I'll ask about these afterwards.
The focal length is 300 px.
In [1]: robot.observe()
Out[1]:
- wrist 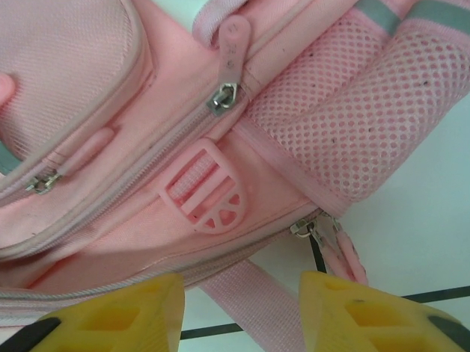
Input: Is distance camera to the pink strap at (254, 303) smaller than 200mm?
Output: Yes
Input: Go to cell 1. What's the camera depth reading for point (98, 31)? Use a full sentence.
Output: The z-distance from the camera to point (98, 31) is 140mm.
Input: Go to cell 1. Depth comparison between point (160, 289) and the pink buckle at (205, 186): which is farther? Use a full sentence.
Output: When point (160, 289) and the pink buckle at (205, 186) are compared by camera distance, the farther is the pink buckle at (205, 186).
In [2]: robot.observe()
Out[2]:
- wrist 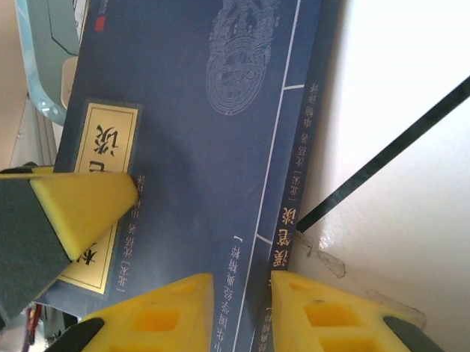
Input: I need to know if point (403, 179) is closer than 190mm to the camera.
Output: Yes
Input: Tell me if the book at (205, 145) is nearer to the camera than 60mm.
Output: No
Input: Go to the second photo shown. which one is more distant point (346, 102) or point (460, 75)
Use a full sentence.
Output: For point (346, 102) versus point (460, 75), the deeper object is point (346, 102).
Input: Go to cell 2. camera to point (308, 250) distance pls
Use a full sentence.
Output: Seen from the camera, point (308, 250) lies at a depth of 99mm.
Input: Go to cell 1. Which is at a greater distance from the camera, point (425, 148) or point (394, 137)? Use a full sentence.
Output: As for point (425, 148) and point (394, 137), the farther away is point (425, 148).
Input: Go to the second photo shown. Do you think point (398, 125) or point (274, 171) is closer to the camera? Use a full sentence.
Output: The nearer to the camera, of point (398, 125) and point (274, 171), is point (398, 125).
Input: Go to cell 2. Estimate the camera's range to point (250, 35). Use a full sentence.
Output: The distance between the lens and point (250, 35) is 114mm.
